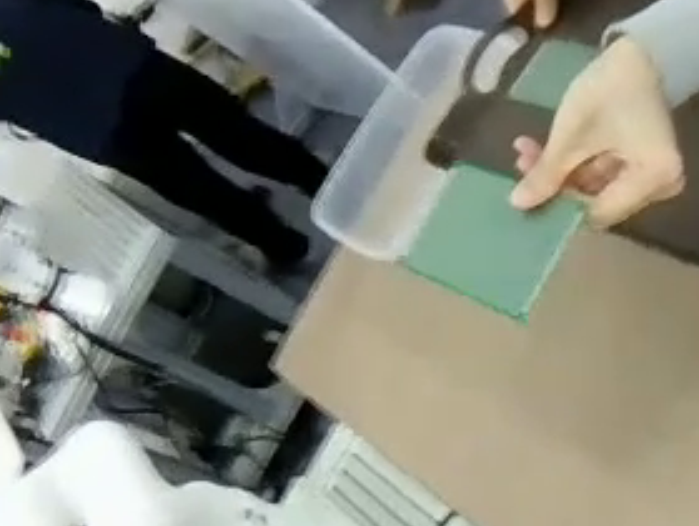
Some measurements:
Question: Which lies at a shorter distance from the camera: the point at x=276, y=21 or the point at x=116, y=487?
Answer: Going with the point at x=116, y=487.

Question: Which lies at a shorter distance from the camera: the point at x=21, y=171 or the point at x=131, y=472?
Answer: Going with the point at x=131, y=472.

Question: Which lies at a shorter distance from the camera: the point at x=600, y=409 or the point at x=331, y=136?
Answer: Going with the point at x=600, y=409.

Question: how far away is the point at x=339, y=48 from the camera in this shot
No need to be exact.
Answer: Somewhere near 2.3 m.

Question: How far are the point at x=116, y=487 and the point at x=276, y=21 from each other? No need to be exact.
Answer: Close to 1.7 m.

